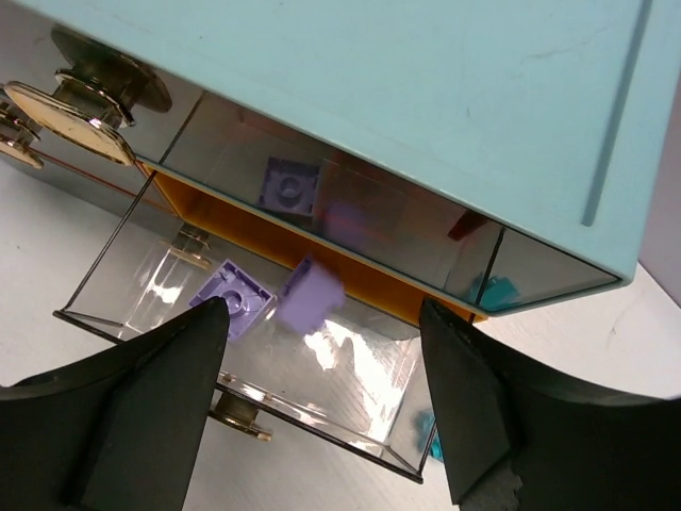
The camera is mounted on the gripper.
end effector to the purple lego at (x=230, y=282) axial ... 46 mm
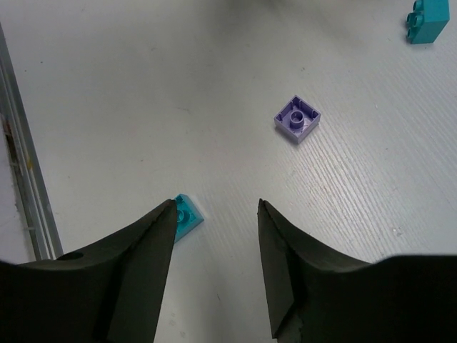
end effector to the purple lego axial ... 141 mm
